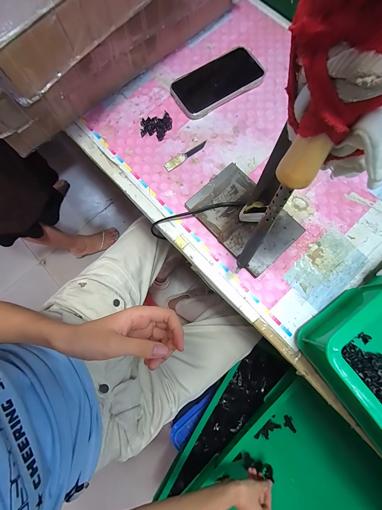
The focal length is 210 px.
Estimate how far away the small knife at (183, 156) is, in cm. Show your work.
Edges: (164, 168), (206, 141)
True span parallel to the image plane ≈ 8.0 cm
Span in pixels = √((206 - 164)² + (168 - 141)²) = 50 px
Depth = focal length · true span / span in pixels = 210 · 8.0 / 50 = 33.6 cm
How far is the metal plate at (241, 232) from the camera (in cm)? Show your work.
Edges: (209, 181), (281, 254)
True span parallel to the image plane ≈ 15.2 cm
Span in pixels = √((281 - 209)² + (254 - 181)²) = 103 px
Depth = focal length · true span / span in pixels = 210 · 15.2 / 103 = 31.0 cm
